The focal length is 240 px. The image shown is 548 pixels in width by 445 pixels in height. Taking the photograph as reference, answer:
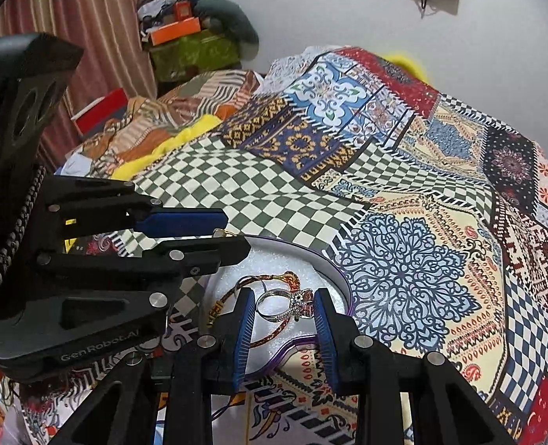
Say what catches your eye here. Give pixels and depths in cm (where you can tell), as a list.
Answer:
- stone (308, 303)
- patchwork bedspread (426, 220): 20.4 cm
- red-orange braided bracelet (292, 280)

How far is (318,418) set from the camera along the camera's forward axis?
10.2 cm

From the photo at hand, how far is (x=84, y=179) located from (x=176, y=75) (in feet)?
5.024

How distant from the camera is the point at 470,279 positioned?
15.0 cm

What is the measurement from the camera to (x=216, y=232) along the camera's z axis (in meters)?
0.154

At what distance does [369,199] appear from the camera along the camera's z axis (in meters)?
0.245

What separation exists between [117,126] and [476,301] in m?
0.992

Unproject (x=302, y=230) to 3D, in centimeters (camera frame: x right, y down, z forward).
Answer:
(2.5, 0.7, 20.9)

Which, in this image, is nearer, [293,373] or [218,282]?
[293,373]

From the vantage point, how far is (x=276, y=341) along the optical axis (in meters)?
0.136

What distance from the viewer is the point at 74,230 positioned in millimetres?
102

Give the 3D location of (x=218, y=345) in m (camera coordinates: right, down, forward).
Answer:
(-0.019, 0.041, 0.073)

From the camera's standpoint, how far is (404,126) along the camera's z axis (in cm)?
37.3

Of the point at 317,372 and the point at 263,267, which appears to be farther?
the point at 263,267

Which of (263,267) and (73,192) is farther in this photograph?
(263,267)

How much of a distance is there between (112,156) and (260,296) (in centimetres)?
69.6

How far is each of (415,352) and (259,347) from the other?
4.07 inches

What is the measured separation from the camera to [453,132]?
0.391 metres
